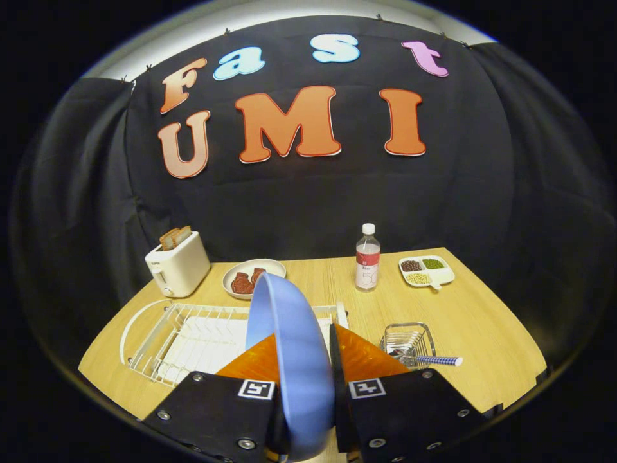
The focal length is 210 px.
How far does the blue plate lie from the point of view of this shot?
88 mm
Depth reading at pixel (374, 371)?
75 mm
Where in the image do you see the white toaster, and how far from the camera (in mm)?
(177, 265), 488 mm
Is there a wooden table in this image?
Yep
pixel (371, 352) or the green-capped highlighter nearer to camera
This image doesn't seem to have a green-capped highlighter in it.
Straight-line distance, pixel (232, 308) to pixel (155, 177)?
795 mm
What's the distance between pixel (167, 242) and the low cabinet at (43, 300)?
I don't see any low cabinet in this image.
